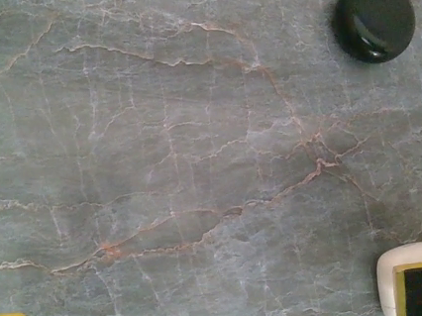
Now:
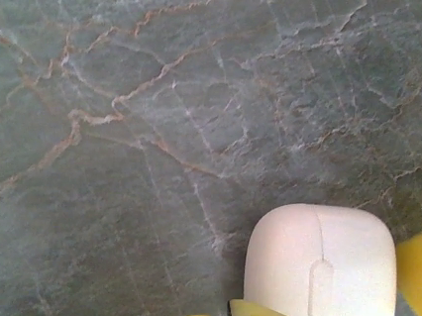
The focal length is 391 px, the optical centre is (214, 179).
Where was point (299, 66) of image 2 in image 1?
[418, 149]
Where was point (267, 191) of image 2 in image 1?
[397, 211]
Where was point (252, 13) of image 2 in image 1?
[399, 119]
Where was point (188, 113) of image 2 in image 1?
[366, 166]
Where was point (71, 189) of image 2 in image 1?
[314, 196]
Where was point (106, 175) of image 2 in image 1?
[329, 191]
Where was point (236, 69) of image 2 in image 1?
[390, 147]
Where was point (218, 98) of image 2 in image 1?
[380, 160]
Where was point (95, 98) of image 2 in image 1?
[328, 154]
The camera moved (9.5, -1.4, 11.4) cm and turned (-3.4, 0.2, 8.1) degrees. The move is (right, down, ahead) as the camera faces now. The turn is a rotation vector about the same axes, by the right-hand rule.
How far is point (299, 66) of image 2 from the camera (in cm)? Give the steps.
Same point in image 1: (418, 149)
Lens distortion: small
Corrected for the turn = (418, 149) rotated by (3.4, -0.2, -8.1) degrees = (410, 97)
Shift in x = 410 - 299 = 111 px
Pixels from centre = 410 - 214 = 196 px
Depth = (focal length · move right - pixels from centre · move ahead) / shift = (391 · 9.5 - 196 · 11.4) / 111 = (3714.5 - 2234.4) / 111 = 1480.1 / 111 = 13.3 cm
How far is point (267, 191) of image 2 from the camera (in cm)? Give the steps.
Same point in image 1: (397, 211)
Lens distortion: small
Corrected for the turn = (397, 211) rotated by (3.4, -0.2, -8.1) degrees = (396, 162)
Shift in x = 396 - 267 = 129 px
Pixels from centre = 396 - 214 = 182 px
Depth = (focal length · move right - pixels from centre · move ahead) / shift = (391 · 9.5 - 182 · 11.4) / 129 = (3714.5 - 2074.8) / 129 = 1639.7 / 129 = 12.7 cm
